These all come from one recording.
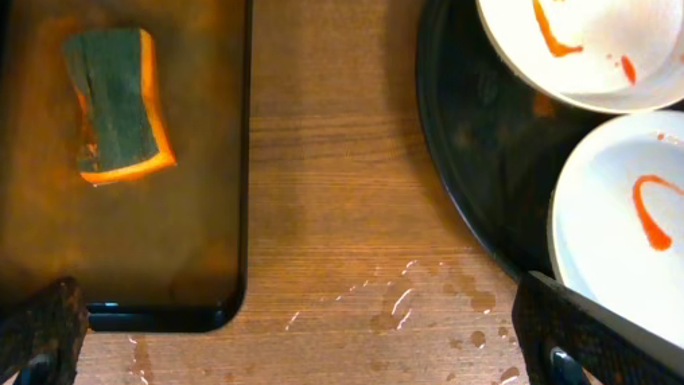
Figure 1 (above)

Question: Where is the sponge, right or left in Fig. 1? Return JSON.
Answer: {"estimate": "left"}

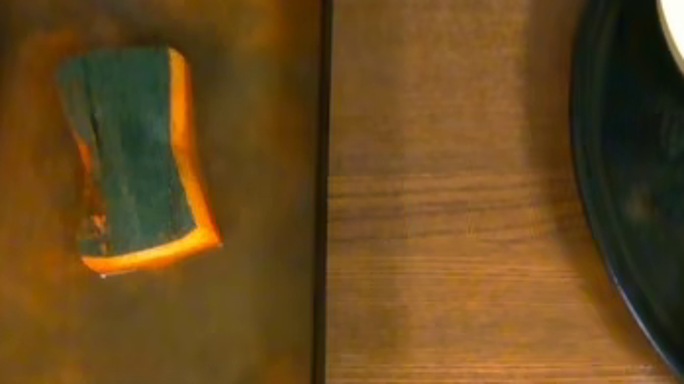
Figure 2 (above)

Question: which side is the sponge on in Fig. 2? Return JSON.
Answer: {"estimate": "left"}

